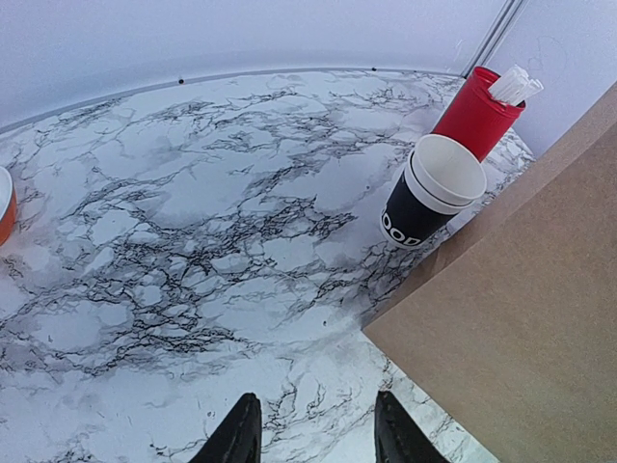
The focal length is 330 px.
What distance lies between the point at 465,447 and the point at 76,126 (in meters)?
0.655

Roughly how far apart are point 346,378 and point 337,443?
0.065m

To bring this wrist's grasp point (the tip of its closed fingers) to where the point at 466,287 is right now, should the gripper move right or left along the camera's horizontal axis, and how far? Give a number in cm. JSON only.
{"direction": "right", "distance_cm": 9.3}

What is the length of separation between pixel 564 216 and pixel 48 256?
44.1cm

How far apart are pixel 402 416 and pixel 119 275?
313 millimetres

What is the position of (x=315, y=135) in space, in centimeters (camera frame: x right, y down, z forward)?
(0.2, -15.1, 46.4)

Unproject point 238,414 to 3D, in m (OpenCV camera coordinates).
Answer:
(-0.021, 0.048, 0.079)

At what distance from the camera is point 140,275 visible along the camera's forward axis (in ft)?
0.985

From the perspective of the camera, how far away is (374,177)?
448mm

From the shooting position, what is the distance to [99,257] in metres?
0.296

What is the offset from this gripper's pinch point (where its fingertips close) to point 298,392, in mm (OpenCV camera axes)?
(-16, 91, 189)

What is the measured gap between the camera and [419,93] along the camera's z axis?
0.621 m

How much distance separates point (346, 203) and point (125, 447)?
368 millimetres

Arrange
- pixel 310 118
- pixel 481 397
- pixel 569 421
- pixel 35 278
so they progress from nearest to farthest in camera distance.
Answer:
pixel 569 421 → pixel 481 397 → pixel 35 278 → pixel 310 118

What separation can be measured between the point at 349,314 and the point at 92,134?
42.0 centimetres

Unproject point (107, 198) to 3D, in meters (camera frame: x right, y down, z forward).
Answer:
(-0.246, -0.047, 0.332)

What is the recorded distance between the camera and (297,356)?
300 millimetres

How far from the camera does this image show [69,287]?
0.270 m

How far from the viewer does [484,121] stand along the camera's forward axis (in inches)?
16.73

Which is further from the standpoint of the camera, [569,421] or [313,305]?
[313,305]

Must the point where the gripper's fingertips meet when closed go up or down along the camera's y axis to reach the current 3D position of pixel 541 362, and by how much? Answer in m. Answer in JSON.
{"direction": "down", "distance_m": 0.027}

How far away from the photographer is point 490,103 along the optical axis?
0.400 m

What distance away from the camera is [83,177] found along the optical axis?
0.336m

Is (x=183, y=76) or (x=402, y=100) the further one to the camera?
(x=402, y=100)

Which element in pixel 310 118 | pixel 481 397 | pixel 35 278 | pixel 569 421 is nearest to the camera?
pixel 569 421

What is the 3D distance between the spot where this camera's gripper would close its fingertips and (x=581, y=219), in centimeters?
13.5

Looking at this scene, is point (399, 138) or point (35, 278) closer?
point (35, 278)
